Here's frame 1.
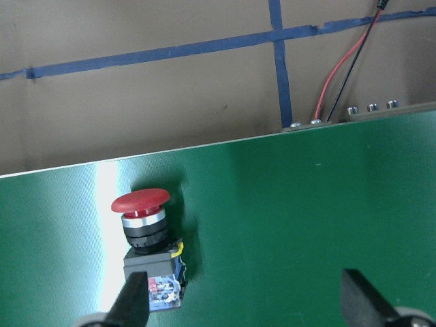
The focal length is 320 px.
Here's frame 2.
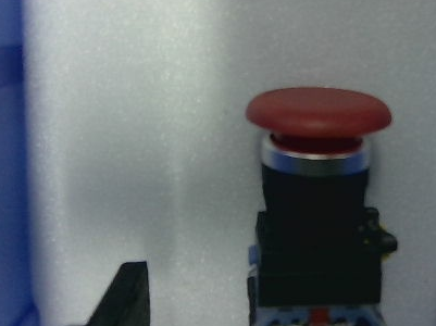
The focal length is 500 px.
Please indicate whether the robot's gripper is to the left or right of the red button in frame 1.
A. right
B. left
A

